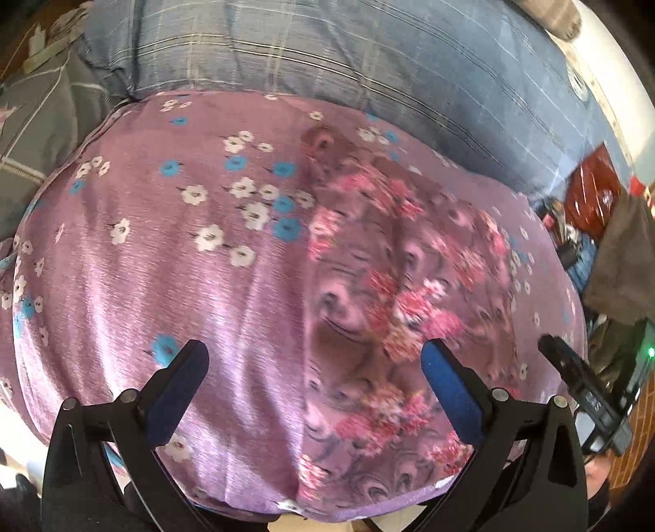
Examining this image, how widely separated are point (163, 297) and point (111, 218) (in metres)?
0.087

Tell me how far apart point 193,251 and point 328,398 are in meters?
0.131

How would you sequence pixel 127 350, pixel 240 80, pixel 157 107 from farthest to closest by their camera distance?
pixel 240 80 > pixel 157 107 > pixel 127 350

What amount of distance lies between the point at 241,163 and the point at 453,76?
407mm

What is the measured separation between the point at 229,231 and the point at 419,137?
39.0cm

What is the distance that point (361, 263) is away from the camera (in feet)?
0.535

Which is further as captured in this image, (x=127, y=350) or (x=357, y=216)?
(x=357, y=216)

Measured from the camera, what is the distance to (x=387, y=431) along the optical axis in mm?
140

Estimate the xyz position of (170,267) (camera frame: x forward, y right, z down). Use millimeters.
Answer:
(149, -101, -3)

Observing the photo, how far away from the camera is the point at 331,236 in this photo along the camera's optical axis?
166 millimetres

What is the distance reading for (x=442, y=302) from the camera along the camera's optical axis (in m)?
0.177

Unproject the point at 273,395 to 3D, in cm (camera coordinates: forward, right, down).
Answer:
(14.2, -2.9, 7.7)

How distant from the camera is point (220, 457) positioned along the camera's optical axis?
11.5 cm

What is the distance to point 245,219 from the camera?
18.6 centimetres

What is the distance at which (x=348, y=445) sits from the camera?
5.02 inches

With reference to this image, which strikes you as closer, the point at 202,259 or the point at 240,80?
the point at 202,259

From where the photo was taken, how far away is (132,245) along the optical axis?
5.67 inches

